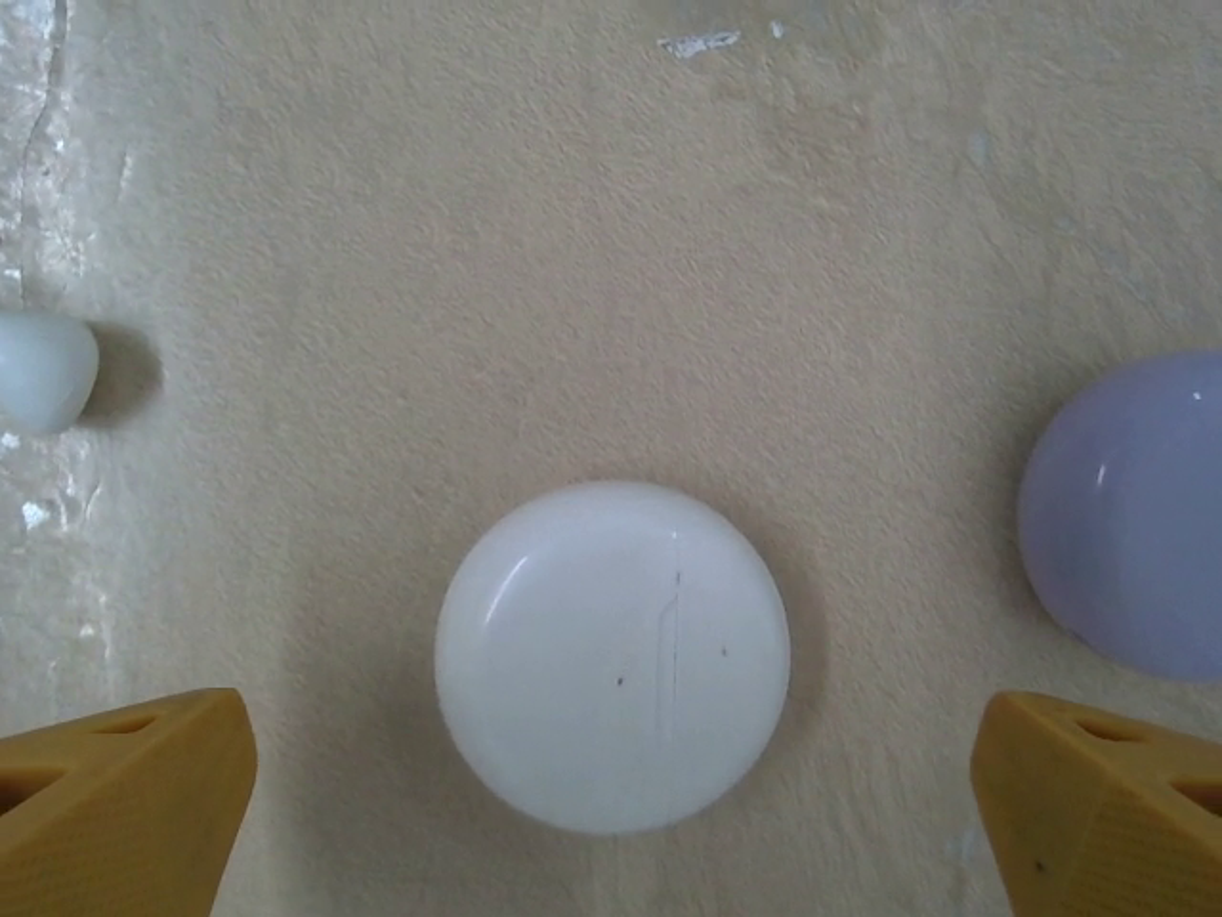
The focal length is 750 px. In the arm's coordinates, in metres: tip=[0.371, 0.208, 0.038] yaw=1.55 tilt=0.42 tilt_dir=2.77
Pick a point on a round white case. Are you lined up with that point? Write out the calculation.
Round white case: pixel (611, 656)
Spot straight below the gripper: (606, 709)
Offset right in the image ≈ 0.001 m
Offset up in the image ≈ 0.007 m
Image right, in the arm's axes = (cos(yaw), sin(yaw)) = (cos(1.55), sin(1.55)) = (0.021, 1.000)
Image up, in the arm's axes = (-sin(yaw), cos(yaw)) = (-1.000, 0.021)
Move = offset right × image right + offset up × image up = 0.001 × (0.021, 1.000) + 0.007 × (-1.000, 0.021) = (-0.007, 0.001) m
Target = tip + move = (0.371, 0.208) + (-0.007, 0.001) = (0.364, 0.209) m
Length of the move = √((-0.007)² + 0.001²) = 0.007 m
Lined up (within 0.02 m)? 0.007 < 0.02, so yes
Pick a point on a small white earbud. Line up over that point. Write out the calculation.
Small white earbud: pixel (42, 369)
Spot straight below the gripper: (606, 709)
Offset right in the image ≈ -0.073 m
Offset up in the image ≈ 0.044 m
Image right, in the arm's axes = (cos(yaw), sin(yaw)) = (cos(1.55), sin(1.55)) = (0.021, 1.000)
Image up, in the arm's axes = (-sin(yaw), cos(yaw)) = (-1.000, 0.021)
Move = offset right × image right + offset up × image up = -0.073 × (0.021, 1.000) + 0.044 × (-1.000, 0.021) = (-0.046, -0.072) m
Target = tip + move = (0.371, 0.208) + (-0.046, -0.072) = (0.325, 0.136) m
Length of the move = √((-0.046)² + (-0.072)²) = 0.085 m
Already lined up (within 0.02 m)? 0.085 ≥ 0.02, so no
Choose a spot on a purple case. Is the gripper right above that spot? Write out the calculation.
Purple case: pixel (1137, 518)
Spot straight below the gripper: (606, 709)
Offset right in the image ≈ 0.076 m
Offset up in the image ≈ 0.025 m
Image right, in the arm's axes = (cos(yaw), sin(yaw)) = (cos(1.55), sin(1.55)) = (0.021, 1.000)
Image up, in the arm's axes = (-sin(yaw), cos(yaw)) = (-1.000, 0.021)
Move = offset right × image right + offset up × image up = 0.076 × (0.021, 1.000) + 0.025 × (-1.000, 0.021) = (-0.023, 0.077) m
Target = tip + move = (0.371, 0.208) + (-0.023, 0.077) = (0.348, 0.285) m
Length of the move = √((-0.023)² + 0.077²) = 0.080 m
Lined up (within 0.02 m)? 0.080 ≥ 0.02, so no
